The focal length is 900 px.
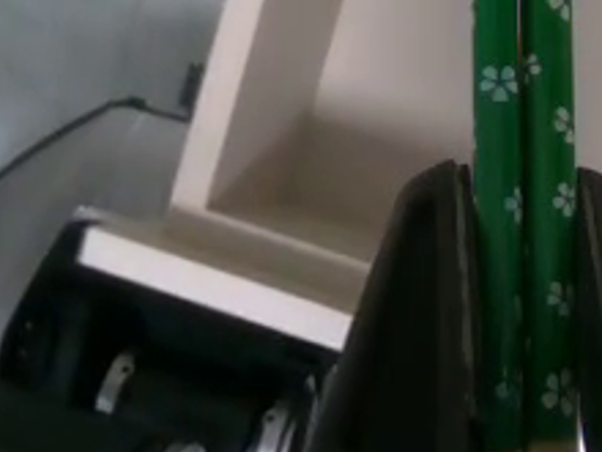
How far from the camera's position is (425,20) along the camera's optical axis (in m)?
0.547

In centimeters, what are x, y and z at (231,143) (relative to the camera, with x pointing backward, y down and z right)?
(-45.9, -4.1, -3.3)

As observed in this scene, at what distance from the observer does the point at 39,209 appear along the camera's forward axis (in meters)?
0.758

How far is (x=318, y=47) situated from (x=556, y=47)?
1.425 feet

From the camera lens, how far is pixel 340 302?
0.401 m

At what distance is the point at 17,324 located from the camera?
0.784 m

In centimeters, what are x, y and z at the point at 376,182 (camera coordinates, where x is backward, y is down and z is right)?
(-55.6, -2.7, 4.8)

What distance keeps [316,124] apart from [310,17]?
76mm

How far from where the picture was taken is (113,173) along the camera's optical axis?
73.0 cm

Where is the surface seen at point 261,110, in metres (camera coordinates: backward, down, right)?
(-0.487, -0.061, -0.019)

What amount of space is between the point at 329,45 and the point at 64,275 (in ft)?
1.126

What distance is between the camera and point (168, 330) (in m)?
0.776

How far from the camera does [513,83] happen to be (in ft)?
0.388

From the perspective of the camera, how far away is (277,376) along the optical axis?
2.510ft

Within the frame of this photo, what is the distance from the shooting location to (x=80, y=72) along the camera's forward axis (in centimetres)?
102.2
